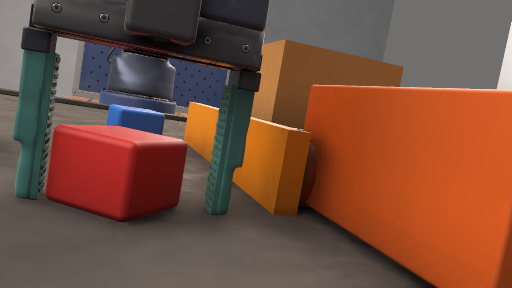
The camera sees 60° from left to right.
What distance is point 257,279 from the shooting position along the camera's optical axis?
0.17 metres

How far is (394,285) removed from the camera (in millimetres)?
191

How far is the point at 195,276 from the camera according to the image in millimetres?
164

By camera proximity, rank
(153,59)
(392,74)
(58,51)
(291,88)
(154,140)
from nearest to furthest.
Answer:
(154,140)
(291,88)
(392,74)
(153,59)
(58,51)

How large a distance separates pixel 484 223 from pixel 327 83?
13.13 inches

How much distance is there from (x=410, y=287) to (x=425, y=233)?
0.03 meters

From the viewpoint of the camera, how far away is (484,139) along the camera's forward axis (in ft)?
0.55

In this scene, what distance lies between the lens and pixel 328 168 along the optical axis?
27.7 cm

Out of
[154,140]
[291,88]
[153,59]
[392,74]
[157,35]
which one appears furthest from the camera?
[153,59]

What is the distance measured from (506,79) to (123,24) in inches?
162.46

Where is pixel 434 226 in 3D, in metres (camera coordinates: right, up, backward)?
(0.075, -0.035, -0.186)

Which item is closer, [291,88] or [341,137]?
[341,137]

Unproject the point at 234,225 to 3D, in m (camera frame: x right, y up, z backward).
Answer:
(-0.012, -0.044, -0.240)

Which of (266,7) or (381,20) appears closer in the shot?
(266,7)

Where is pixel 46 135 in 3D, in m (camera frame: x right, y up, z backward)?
(-0.105, 0.004, -0.221)

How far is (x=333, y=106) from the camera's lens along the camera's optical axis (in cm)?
28.2

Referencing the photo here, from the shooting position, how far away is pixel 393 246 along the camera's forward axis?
20.9cm

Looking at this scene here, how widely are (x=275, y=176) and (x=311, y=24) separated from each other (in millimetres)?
5345

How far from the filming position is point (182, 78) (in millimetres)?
1640

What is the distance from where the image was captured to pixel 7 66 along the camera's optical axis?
4.42m

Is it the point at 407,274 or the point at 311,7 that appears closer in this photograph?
the point at 407,274

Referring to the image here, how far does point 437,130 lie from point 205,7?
0.412 feet

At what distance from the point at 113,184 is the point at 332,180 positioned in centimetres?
13.0
